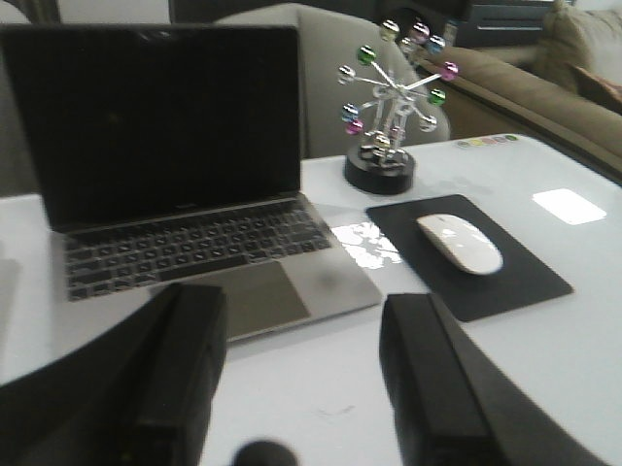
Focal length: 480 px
**How far away from the viewer does point 569,83 sit, in inches?**
That's 59.4 inches.

**Where along the depth axis is point 503,212, counting from the camera, in inches?**
It's 26.3 inches away.

**distance from camera to point 113,294, in inches?**
I'd estimate 17.8 inches.

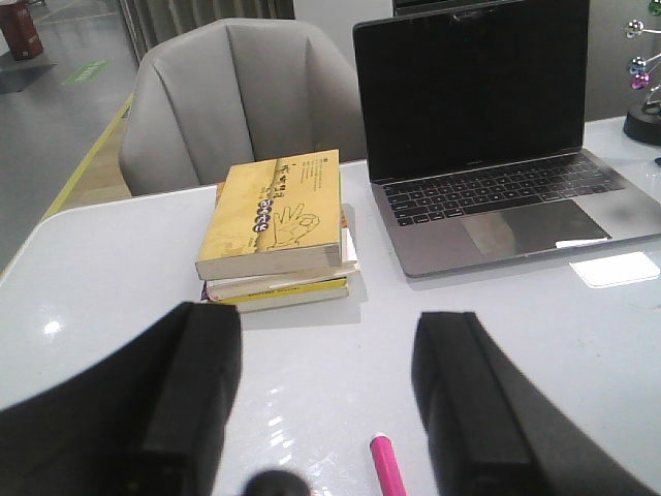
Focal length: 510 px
**How far away from the viewer does point 529,352 sit, in inches?**
That's 17.0 inches.

**Where along the depth axis is point 572,188, counting from the camera, in inches?**
It's 24.5 inches away.

**distance from camera to point 179,334, in inches?**
I'd estimate 3.9 inches.

